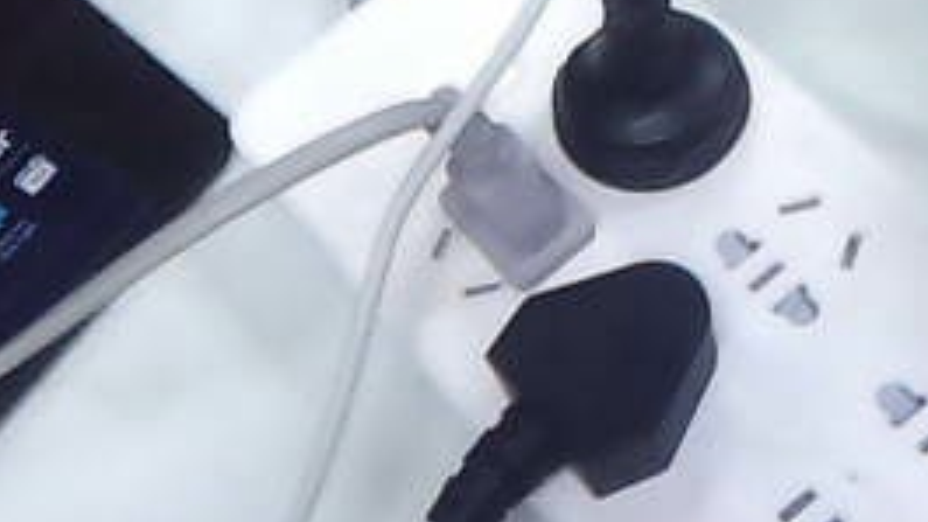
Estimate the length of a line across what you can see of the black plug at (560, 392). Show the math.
Actual span ≈ 3.5 cm
Edges: (524, 304), (602, 492)
Span in the image = √((602 - 524)² + (492 - 304)²) = 204 px
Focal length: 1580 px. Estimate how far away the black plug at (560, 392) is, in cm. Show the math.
Depth = focal length × actual span / span in the image = 1580 × 3.5 / 204 = 27.1 cm
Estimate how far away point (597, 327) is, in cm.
27.3
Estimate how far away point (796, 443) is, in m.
0.273
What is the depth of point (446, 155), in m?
0.317
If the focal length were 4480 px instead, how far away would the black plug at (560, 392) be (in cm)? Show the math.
Depth = focal length × actual span / span in the image = 4480 × 3.5 / 204 = 76.9 cm
